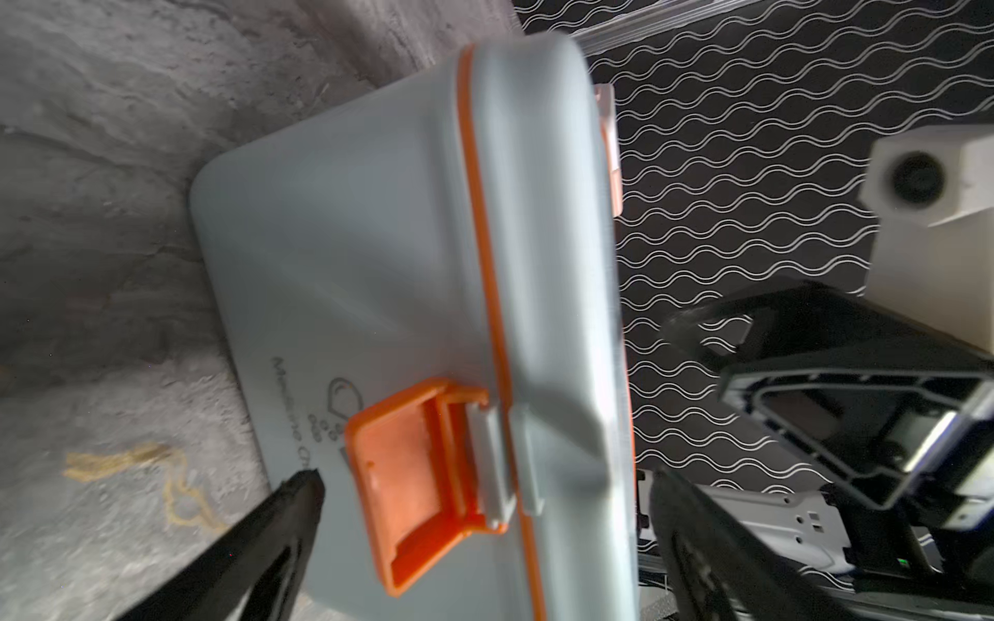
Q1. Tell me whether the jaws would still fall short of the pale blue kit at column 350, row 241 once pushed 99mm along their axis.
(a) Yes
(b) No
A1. b

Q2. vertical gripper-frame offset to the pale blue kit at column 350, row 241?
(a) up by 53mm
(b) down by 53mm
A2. a

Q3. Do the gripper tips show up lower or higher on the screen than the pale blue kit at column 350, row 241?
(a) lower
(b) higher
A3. a

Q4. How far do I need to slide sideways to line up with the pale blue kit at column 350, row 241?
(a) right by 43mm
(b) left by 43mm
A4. b

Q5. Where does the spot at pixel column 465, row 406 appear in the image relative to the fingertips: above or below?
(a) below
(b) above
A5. b

